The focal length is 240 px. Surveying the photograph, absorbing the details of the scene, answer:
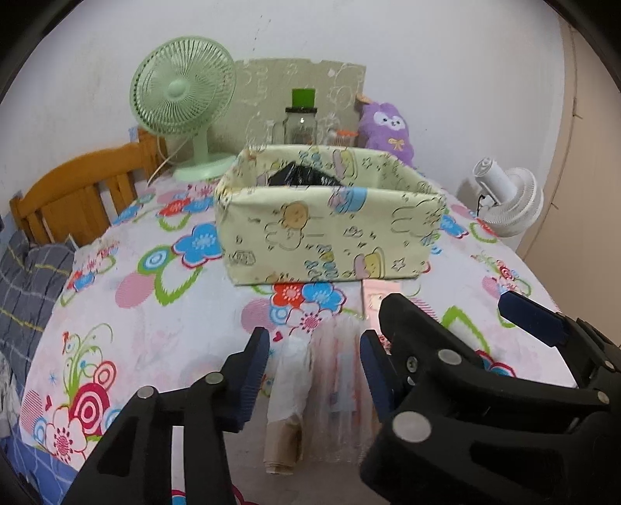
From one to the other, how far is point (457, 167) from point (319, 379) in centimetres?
89.1

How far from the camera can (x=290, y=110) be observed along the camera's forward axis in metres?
0.432

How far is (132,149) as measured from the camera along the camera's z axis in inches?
18.28

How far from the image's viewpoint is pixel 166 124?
0.327 metres

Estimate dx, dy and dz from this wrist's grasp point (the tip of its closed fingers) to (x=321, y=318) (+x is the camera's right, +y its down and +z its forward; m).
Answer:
(0.007, 0.006, 0.072)

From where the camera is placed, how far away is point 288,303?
0.214 meters

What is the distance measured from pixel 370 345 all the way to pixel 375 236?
0.397ft

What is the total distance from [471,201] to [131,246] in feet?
3.612

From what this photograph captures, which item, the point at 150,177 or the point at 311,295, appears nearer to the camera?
the point at 311,295

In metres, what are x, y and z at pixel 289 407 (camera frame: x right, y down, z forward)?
(-0.014, 0.081, 0.126)

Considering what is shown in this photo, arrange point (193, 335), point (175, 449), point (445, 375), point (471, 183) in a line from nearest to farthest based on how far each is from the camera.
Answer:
1. point (445, 375)
2. point (175, 449)
3. point (193, 335)
4. point (471, 183)

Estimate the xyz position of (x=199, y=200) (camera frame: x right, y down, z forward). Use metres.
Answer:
(-0.199, -0.124, 0.372)

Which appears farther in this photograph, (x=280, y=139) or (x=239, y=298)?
(x=280, y=139)

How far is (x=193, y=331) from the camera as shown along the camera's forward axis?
0.184 metres

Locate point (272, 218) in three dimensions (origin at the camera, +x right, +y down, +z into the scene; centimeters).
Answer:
(-3.0, -4.0, 17.3)

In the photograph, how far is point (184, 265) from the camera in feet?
0.804

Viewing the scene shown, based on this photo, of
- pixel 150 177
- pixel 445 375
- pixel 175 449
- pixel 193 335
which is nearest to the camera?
pixel 445 375

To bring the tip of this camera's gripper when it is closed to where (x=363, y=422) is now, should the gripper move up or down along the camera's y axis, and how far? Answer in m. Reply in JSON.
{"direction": "down", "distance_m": 0.052}

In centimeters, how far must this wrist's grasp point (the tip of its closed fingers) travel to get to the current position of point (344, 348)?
4.0

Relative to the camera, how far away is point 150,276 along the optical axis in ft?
0.747

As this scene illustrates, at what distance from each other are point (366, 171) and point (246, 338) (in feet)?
0.842

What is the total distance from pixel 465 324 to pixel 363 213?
0.490 ft

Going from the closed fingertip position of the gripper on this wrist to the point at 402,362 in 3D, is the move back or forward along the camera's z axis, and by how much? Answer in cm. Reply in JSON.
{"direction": "back", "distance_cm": 5.8}

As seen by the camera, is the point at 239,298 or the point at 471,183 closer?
the point at 239,298

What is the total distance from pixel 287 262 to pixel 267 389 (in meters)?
0.106

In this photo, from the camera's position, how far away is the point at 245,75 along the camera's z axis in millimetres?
448

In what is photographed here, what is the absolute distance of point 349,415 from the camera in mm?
121
